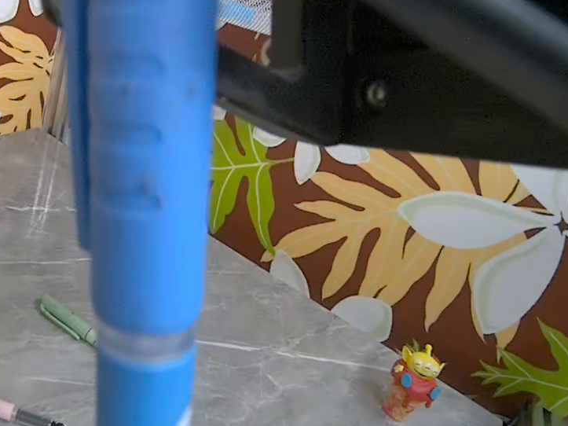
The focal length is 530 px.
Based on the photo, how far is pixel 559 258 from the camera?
64.6 centimetres

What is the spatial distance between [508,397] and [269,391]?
0.320 m

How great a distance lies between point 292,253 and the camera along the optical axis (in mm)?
748

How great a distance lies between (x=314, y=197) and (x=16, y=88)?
0.454m

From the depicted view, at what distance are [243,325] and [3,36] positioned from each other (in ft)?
1.581

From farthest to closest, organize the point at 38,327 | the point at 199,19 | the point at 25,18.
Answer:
the point at 25,18
the point at 38,327
the point at 199,19

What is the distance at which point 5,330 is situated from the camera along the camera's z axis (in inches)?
16.69

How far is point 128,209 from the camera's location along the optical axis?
0.166 feet

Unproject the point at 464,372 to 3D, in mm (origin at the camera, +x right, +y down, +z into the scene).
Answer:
(197, 175, 714)

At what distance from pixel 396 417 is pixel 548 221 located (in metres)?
0.247

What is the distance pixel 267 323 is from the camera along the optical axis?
0.607 meters

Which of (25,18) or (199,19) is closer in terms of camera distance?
(199,19)

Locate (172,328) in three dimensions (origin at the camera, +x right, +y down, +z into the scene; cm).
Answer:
(-1.2, 1.2, 5.6)

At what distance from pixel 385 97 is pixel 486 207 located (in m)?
0.557

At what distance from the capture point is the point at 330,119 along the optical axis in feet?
0.437

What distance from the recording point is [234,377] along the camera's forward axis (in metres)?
0.511

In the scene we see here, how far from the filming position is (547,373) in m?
0.682

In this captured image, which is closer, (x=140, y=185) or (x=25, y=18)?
(x=140, y=185)

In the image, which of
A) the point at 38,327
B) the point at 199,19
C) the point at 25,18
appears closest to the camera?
the point at 199,19

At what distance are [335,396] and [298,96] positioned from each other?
475 millimetres

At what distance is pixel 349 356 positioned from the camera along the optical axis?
620 mm

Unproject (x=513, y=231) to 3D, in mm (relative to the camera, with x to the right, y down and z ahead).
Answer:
(226, 18, 654)
